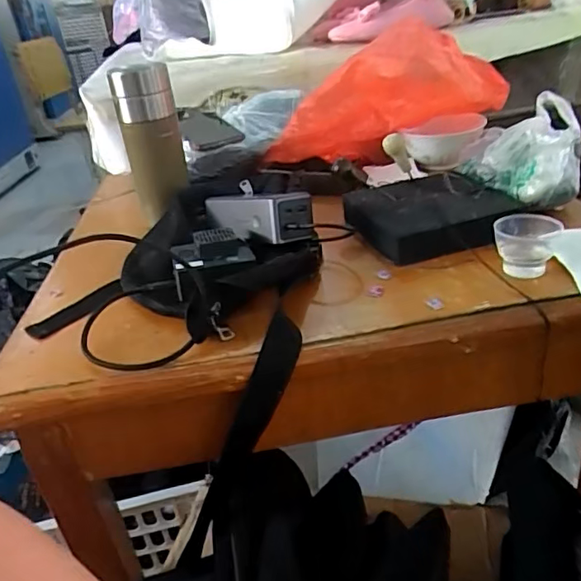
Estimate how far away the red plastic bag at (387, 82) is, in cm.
74.9
